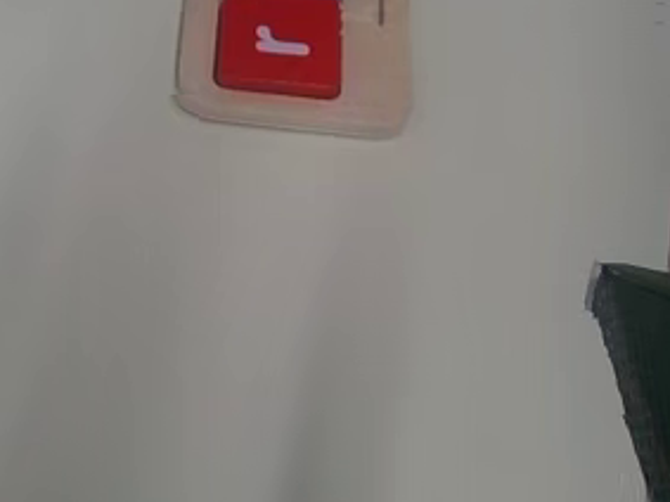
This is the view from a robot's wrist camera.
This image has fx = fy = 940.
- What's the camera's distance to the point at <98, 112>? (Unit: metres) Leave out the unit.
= 0.224
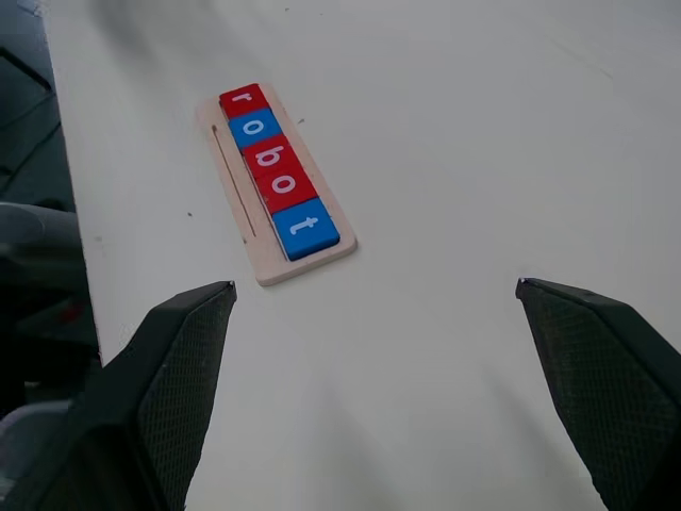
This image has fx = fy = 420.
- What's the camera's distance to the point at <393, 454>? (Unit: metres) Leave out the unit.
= 0.178
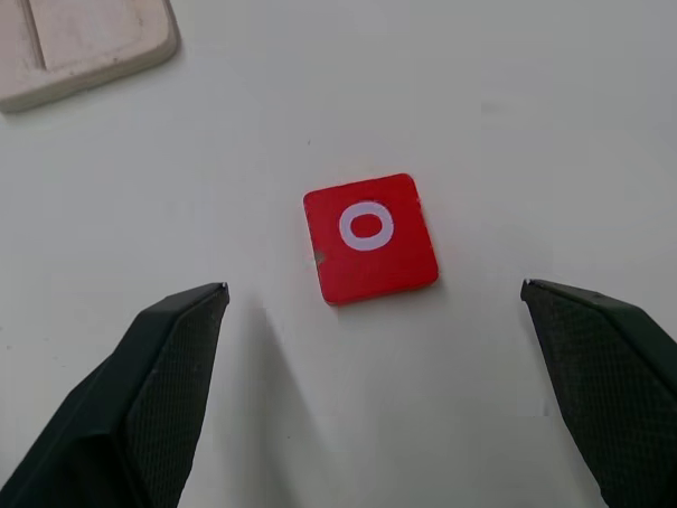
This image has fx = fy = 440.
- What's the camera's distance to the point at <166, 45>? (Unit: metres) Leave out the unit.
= 0.137
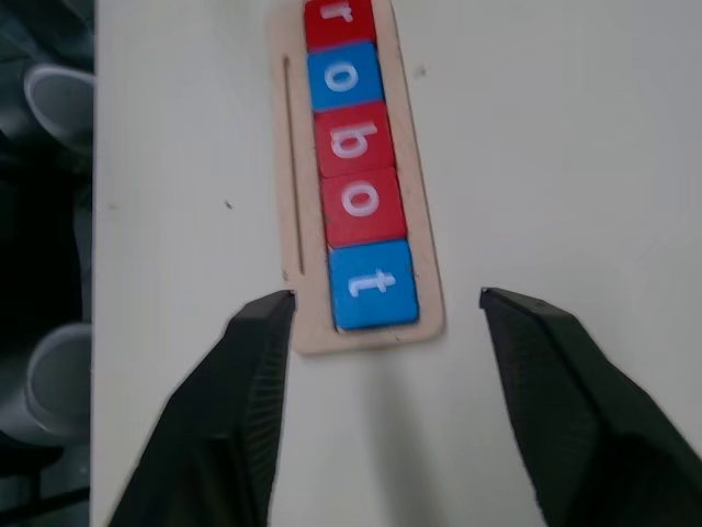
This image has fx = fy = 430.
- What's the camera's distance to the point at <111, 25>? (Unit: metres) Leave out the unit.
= 0.229
